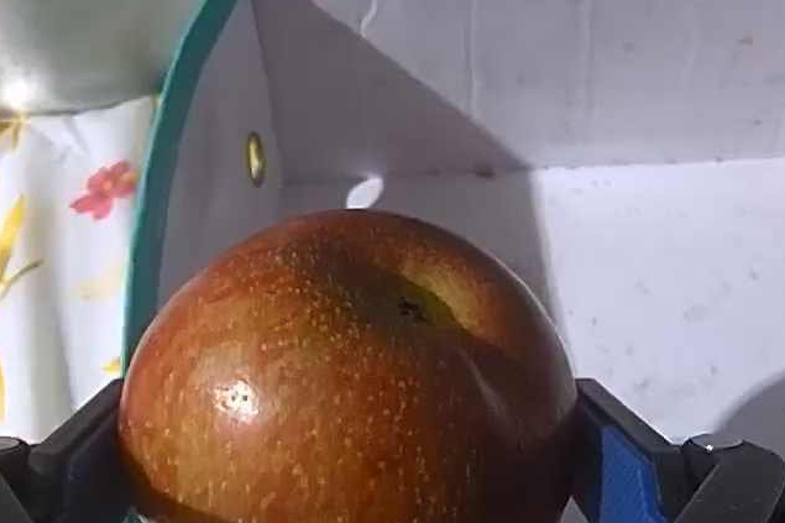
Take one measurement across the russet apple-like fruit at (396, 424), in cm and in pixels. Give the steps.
Actual size ≈ 5.8 cm
Endpoints: (118, 424), (571, 424)
Apparent size = 571 − 118 = 453 px
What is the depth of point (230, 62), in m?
0.293
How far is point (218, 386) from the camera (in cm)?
10.5
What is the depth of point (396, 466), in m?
0.100
